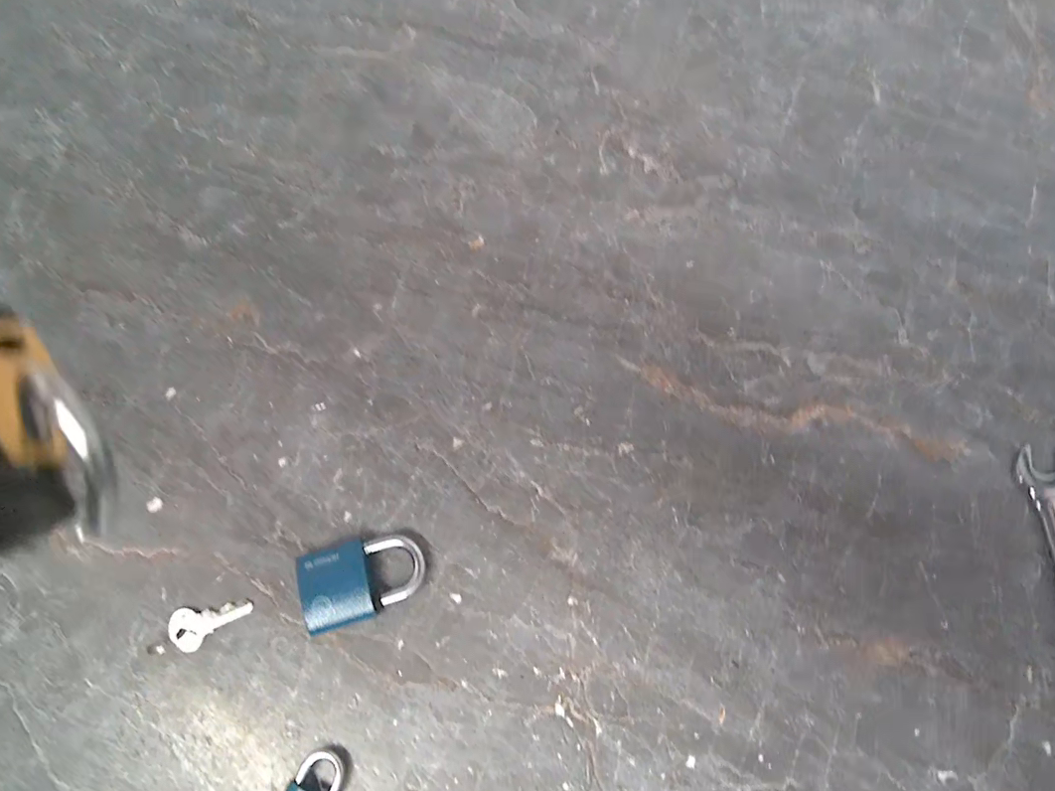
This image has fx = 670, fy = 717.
Suppose the picture is rotated 270 degrees clockwise. Is the small silver key at (192,624) then in the top or bottom half? Answer: Bottom.
A person stands in front of the camera, facing it. Which of their hands, left or right, is farther from the small silver key at (192,624)? Answer: Left.
